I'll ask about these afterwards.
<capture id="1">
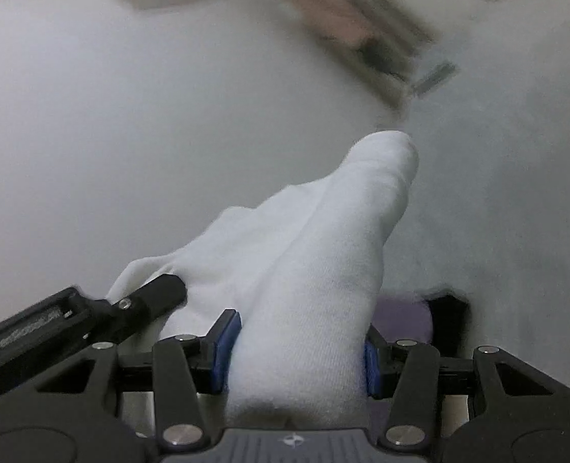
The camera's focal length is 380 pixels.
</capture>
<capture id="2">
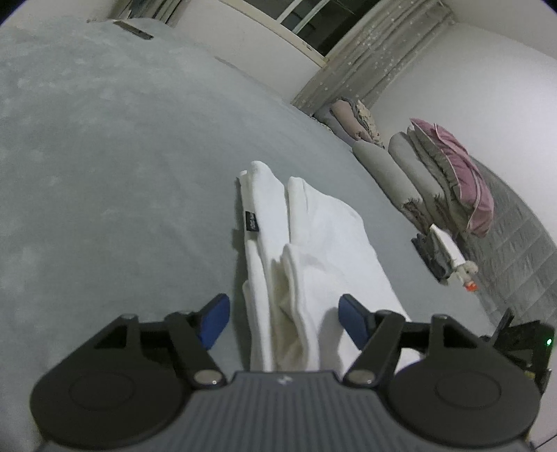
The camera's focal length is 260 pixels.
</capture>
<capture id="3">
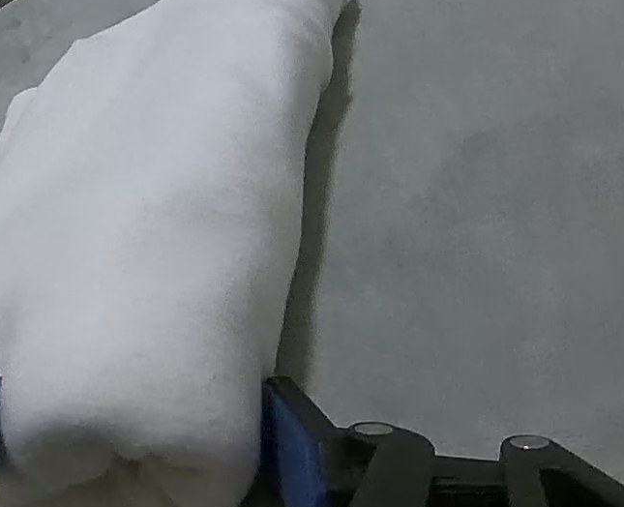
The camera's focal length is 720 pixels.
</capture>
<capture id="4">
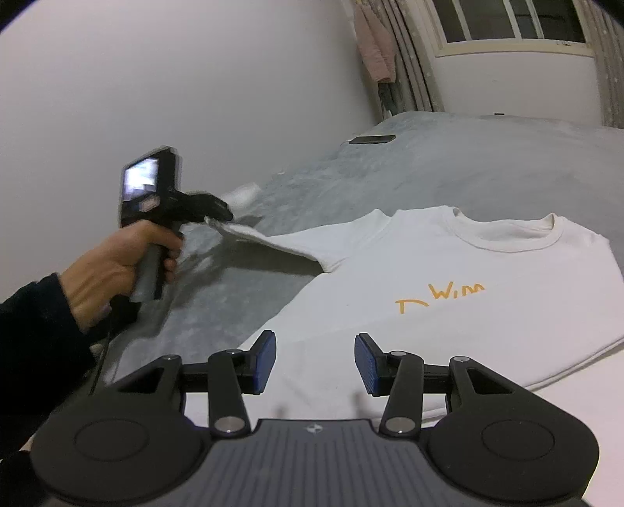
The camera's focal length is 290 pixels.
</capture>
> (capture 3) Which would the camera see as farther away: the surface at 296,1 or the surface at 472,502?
It would be the surface at 296,1.
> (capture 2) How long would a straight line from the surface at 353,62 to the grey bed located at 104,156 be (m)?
About 2.61 m apart.
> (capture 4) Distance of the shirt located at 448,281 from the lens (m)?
Maybe 0.26 m.
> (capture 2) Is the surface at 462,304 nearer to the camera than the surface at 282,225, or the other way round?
The surface at 282,225 is closer to the camera.
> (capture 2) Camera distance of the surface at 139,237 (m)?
It's about 0.15 m away.
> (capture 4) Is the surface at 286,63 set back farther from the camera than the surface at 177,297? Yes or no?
Yes
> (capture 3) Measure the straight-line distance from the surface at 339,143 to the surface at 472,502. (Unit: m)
My estimate is 0.15 m.
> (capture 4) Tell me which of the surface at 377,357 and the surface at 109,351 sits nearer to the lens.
The surface at 377,357 sits closer.
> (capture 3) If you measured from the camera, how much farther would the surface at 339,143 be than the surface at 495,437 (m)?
That's about 0.10 m.
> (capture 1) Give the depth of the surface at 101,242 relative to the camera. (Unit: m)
Its depth is about 1.10 m.
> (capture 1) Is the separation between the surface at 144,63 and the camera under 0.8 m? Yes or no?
No
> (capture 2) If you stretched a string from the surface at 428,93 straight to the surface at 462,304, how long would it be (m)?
roughly 2.16 m
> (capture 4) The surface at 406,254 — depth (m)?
It's about 0.31 m away.
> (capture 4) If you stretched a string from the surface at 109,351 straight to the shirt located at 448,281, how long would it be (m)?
They're about 0.42 m apart.
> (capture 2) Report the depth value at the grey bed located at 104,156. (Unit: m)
Somewhere near 0.16 m.
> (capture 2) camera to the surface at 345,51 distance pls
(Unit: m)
Approximately 1.94 m.
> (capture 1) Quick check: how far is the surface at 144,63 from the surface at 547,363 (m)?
That's roughly 1.76 m.
